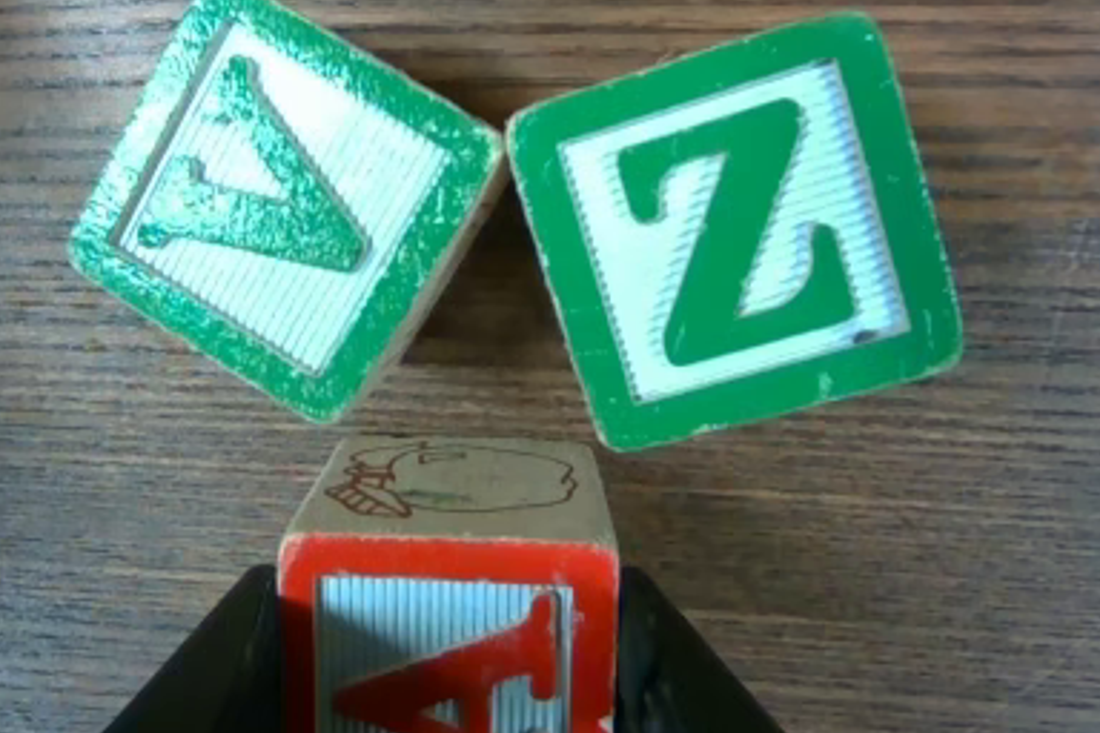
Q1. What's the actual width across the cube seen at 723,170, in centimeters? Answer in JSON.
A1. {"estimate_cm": 3.1}

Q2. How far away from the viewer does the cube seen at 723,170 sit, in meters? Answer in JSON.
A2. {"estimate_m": 0.075}

